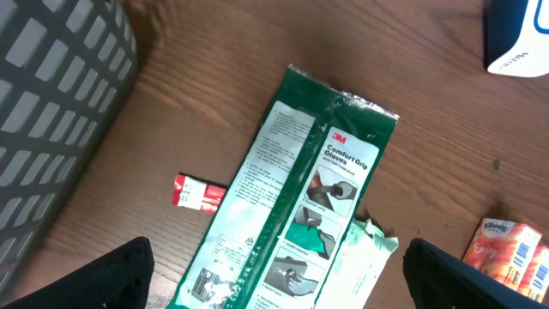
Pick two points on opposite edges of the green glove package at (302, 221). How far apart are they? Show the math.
Actual size ≈ 13.2 cm
Opposite edges: (230, 185), (343, 241)
Size in pixels = √((343 − 230)² + (241 − 185)²) = 126 px
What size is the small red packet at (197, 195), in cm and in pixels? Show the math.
Actual size ≈ 5.2 cm
Opposite edges: (174, 188), (219, 202)
Size in pixels = √((219 − 174)² + (202 − 188)²) = 47 px
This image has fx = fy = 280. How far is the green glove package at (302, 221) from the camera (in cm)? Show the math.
Depth = focal length × actual size ÷ size in pixels = 280 × 13.2 ÷ 126 = 29.3 cm
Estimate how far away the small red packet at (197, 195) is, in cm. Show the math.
Depth = focal length × actual size ÷ size in pixels = 280 × 5.2 ÷ 47 = 31.0 cm
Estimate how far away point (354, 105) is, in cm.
31.8
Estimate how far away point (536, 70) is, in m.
0.36
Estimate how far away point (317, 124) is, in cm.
31.0
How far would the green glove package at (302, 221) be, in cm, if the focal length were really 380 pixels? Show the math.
Depth = focal length × actual size ÷ size in pixels = 380 × 13.2 ÷ 126 = 39.8 cm
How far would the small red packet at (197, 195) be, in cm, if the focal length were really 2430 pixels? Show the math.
Depth = focal length × actual size ÷ size in pixels = 2430 × 5.2 ÷ 47 = 268.9 cm
